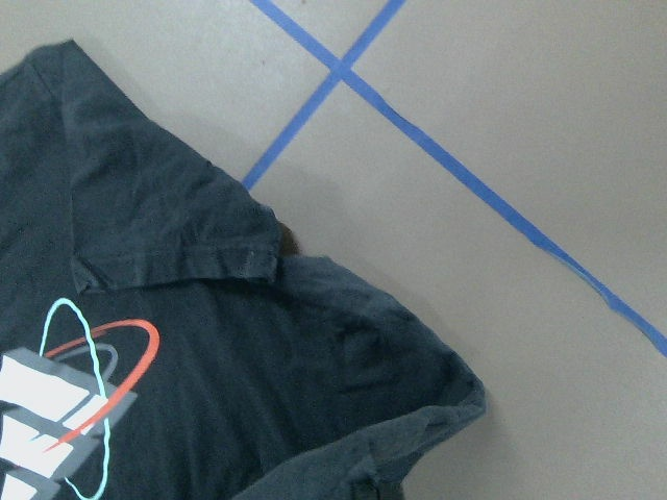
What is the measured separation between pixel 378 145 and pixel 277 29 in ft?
0.390

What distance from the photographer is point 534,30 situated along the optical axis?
0.348m

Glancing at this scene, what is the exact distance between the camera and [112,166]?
1.129 ft

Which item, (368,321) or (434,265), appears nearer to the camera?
(368,321)

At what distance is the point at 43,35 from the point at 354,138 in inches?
10.81

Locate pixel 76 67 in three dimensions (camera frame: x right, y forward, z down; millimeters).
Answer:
(-197, 366, -138)

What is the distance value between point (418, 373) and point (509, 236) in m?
0.116

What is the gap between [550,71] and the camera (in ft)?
1.133

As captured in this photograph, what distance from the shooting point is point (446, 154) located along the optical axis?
0.352 metres

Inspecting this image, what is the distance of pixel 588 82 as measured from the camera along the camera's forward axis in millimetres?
341

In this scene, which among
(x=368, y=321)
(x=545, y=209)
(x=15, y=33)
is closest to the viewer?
(x=368, y=321)

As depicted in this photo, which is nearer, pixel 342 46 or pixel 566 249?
pixel 566 249

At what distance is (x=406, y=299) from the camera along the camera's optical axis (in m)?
0.358

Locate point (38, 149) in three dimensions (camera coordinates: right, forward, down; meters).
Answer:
(-0.224, 0.362, -0.075)

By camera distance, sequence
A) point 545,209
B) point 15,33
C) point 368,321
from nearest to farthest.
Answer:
point 368,321
point 545,209
point 15,33

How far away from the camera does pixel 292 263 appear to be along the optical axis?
34.0 cm

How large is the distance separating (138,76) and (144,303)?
0.180 metres

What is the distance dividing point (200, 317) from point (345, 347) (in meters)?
0.105

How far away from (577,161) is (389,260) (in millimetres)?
151

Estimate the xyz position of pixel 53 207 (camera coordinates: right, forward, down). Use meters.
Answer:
(-0.209, 0.358, -0.030)

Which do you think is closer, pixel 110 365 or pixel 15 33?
pixel 110 365

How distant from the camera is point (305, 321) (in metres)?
0.332

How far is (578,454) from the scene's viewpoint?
337mm
